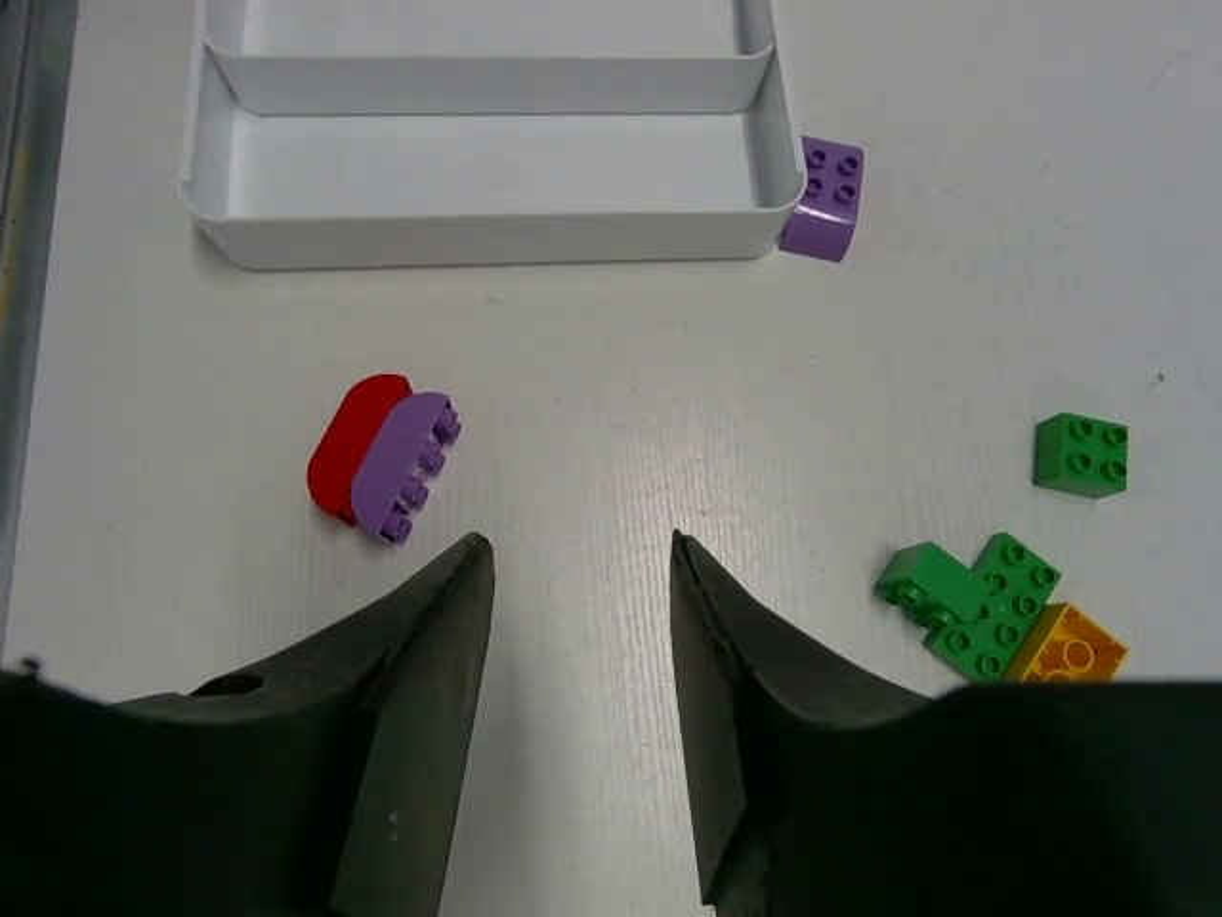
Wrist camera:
- If the camera turned away from the small green brick @ (x=940, y=593) by mistake, from which edge of the view would the small green brick @ (x=940, y=593) leave, right or left?
= right
- Is this statement true or false: the red lego @ (x=337, y=459) is not to the right of the small green brick @ (x=940, y=593)?
= true
- With a horizontal ruler's zero at the left edge of the photo, which has the larger reading, the red lego @ (x=337, y=459) or the green lego @ (x=1079, y=449)?
= the green lego
- After swapping the positions of the purple lego @ (x=405, y=453) and the green lego @ (x=1079, y=449) in an editor, which side of the purple lego @ (x=405, y=453) is the green lego @ (x=1079, y=449) on, left or right?
= left
